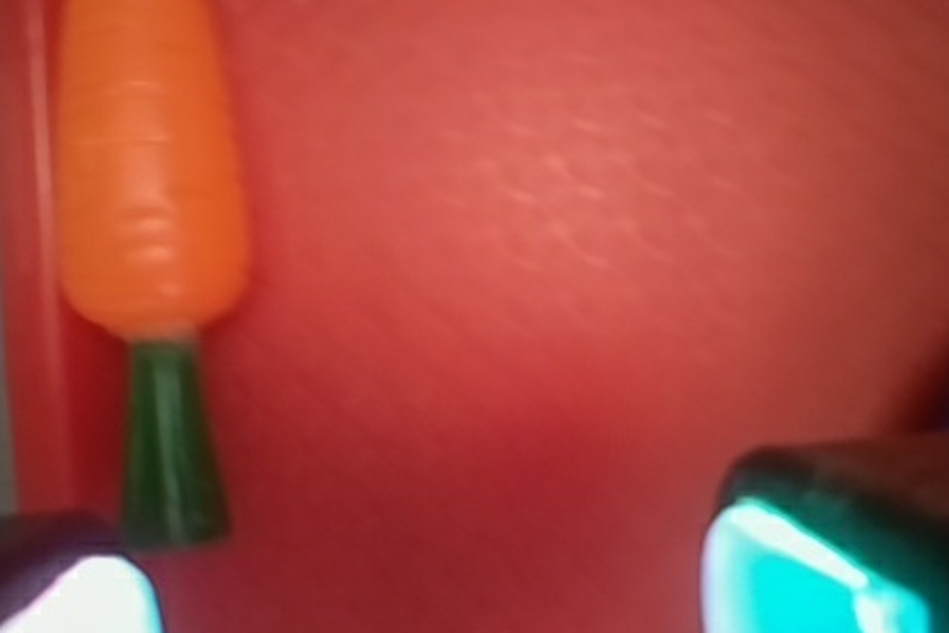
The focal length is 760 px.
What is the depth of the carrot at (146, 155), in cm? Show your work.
Physical size: about 2.7 cm
Opposite edges: (55, 162), (235, 149)
Size in pixels = sqrt((235 - 55)^2 + (162 - 149)^2) = 180 px
Distance from the camera = focal length * physical size / size in pixels = 760 * 2.7 / 180 = 11.4 cm
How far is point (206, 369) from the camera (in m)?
0.131
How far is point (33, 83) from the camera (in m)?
0.117
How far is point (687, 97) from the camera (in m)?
0.132
